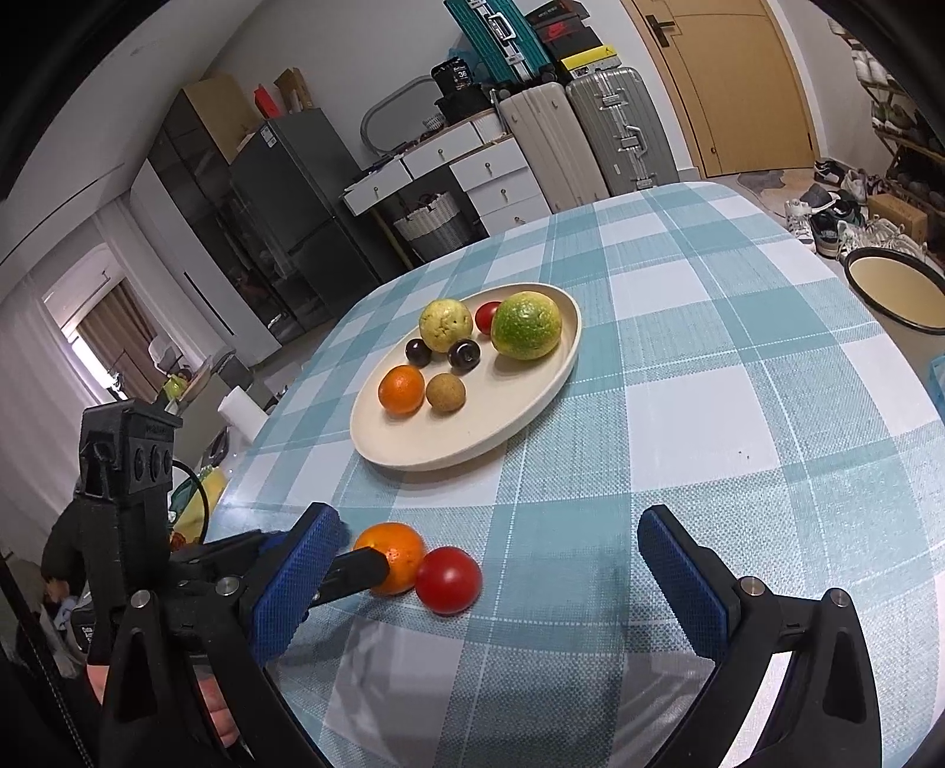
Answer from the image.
(1) Judging from the image, how far is the brown round fruit located at (444, 390) from the plate located at (507, 393) in mm? No need to be exact. Answer in a sentence.
Solution: In the real scene, the brown round fruit located at (444, 390) and the plate located at (507, 393) are separated by 43 millimetres, point to point.
(2) What's the actual width across the brown round fruit located at (444, 390) in mm? No need to be exact. Answer in a sentence.
Solution: The brown round fruit located at (444, 390) is approximately 28 millimetres in width.
(3) Is the tomato located at (447, 577) farther from the camera than the plate, or is it the other way around? Answer in a sentence.
Solution: Of the tomato located at (447, 577) and the plate, the one sitting further away is the plate.
(4) Which has the larger distance to the camera, the big yellow-green fruit located at (444, 318) or the brown round fruit located at (444, 390)? Answer in a sentence.
Solution: Between the big yellow-green fruit located at (444, 318) and the brown round fruit located at (444, 390), the more distant from the lens is the big yellow-green fruit.
